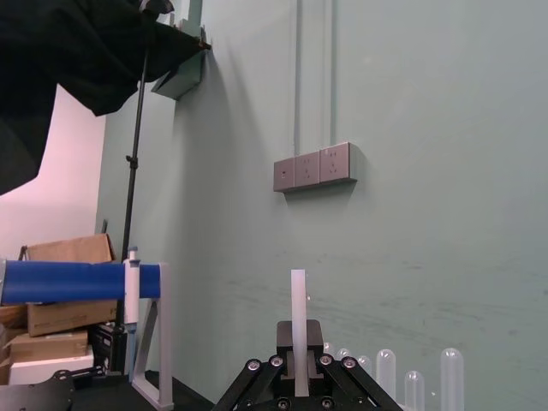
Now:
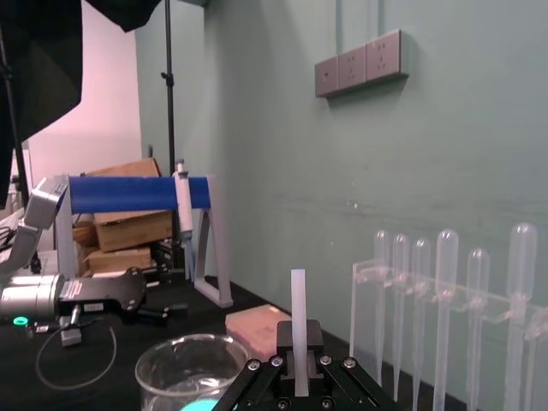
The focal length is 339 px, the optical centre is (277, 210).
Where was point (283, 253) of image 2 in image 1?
[234, 345]
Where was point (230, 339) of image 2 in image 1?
out of view
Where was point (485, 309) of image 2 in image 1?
out of view
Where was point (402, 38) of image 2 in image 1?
[351, 149]
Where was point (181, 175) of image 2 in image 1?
[132, 262]
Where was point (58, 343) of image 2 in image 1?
out of view
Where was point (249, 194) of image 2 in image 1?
[203, 279]
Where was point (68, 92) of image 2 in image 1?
[26, 166]
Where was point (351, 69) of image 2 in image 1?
[306, 171]
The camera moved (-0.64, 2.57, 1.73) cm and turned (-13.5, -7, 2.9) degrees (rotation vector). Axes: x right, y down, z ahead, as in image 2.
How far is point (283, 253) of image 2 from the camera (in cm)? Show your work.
Match in image 1: (234, 345)
Lens distortion: small
With the camera's turn undone = (234, 345) rotated by (13.5, 7, -2.9) degrees = (282, 259)
Shift in y = 259 - 253 = 6 px, too small to triangulate
Depth by eye ≈ 115.4 cm
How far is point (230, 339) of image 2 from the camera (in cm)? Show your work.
Match in image 1: out of view, so can't triangulate
Depth by eye ≈ 32.0 cm
